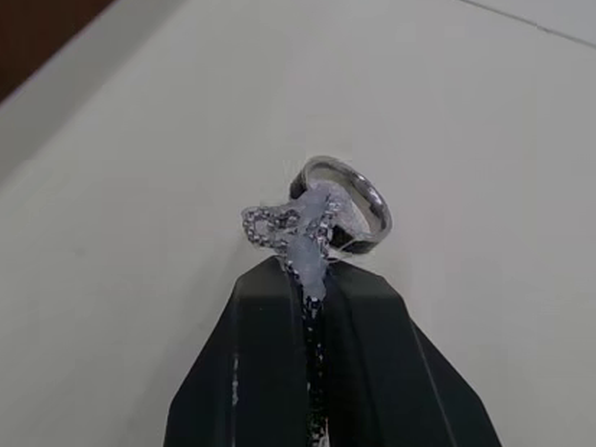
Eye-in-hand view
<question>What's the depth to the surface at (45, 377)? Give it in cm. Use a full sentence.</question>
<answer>Measured from the camera, the surface at (45, 377) is 11.6 centimeters away.</answer>
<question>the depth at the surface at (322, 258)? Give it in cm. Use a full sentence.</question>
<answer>From where the picture was taken, the surface at (322, 258) is about 9.1 centimeters away.</answer>
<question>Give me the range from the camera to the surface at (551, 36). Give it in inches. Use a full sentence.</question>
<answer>The distance between the lens and the surface at (551, 36) is 9.3 inches.</answer>
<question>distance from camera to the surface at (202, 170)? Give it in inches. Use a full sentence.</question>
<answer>The estimated depth of the surface at (202, 170) from the camera is 6.3 inches.</answer>
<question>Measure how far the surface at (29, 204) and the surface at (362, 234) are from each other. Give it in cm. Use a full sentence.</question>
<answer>A string stretched from the surface at (29, 204) to the surface at (362, 234) would measure 8.9 centimeters.</answer>
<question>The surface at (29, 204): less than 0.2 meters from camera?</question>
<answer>yes</answer>
